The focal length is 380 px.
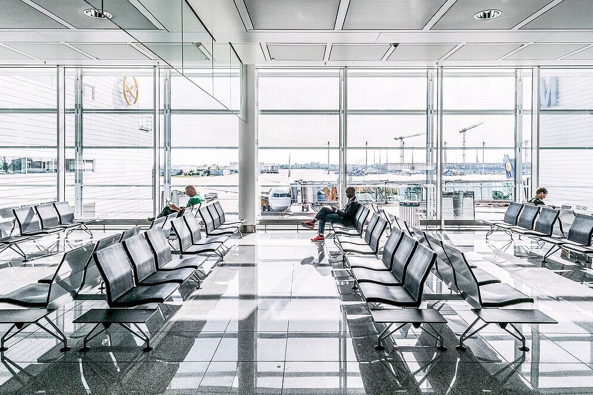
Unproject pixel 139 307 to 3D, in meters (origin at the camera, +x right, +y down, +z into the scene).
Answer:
(-1.32, 0.92, 3.29)

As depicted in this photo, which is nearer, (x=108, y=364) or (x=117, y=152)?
(x=108, y=364)

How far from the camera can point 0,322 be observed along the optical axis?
300cm

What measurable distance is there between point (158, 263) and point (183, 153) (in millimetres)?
5768

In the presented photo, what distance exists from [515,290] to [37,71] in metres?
11.0

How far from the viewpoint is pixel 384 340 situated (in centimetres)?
342

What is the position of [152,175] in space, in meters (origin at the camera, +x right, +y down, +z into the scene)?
(-3.58, -0.54, 9.64)

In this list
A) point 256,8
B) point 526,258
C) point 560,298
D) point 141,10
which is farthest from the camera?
point 526,258

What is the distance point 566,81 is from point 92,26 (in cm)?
1061

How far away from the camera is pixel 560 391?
2595 mm

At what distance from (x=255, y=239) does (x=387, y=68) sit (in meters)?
5.20

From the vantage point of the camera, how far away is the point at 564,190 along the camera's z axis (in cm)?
952

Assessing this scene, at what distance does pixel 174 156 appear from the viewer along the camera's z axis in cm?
968

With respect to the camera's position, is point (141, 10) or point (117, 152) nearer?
point (141, 10)

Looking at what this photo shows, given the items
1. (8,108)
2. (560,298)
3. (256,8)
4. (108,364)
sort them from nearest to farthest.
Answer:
(108,364)
(560,298)
(256,8)
(8,108)

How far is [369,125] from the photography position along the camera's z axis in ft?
31.0

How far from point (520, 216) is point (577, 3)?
4076 millimetres

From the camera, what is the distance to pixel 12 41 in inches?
283

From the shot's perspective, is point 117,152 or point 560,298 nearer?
point 560,298

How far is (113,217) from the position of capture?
988cm

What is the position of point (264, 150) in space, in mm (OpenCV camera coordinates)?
(-807, -1194, 9595)

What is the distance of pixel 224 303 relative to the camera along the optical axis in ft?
14.6

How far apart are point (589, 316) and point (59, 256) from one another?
783 centimetres
